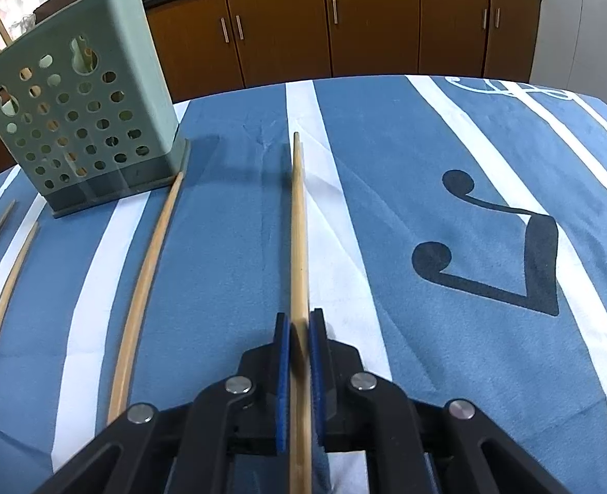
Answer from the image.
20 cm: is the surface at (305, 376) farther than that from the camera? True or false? false
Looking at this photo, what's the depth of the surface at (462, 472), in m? approx. 0.049 m
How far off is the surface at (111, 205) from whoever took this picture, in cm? approx. 20.6 cm
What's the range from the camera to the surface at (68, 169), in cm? approx. 18.0 cm
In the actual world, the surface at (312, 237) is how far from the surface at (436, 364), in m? approx. 0.088 m
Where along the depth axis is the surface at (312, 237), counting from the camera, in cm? approx. 16.5 cm
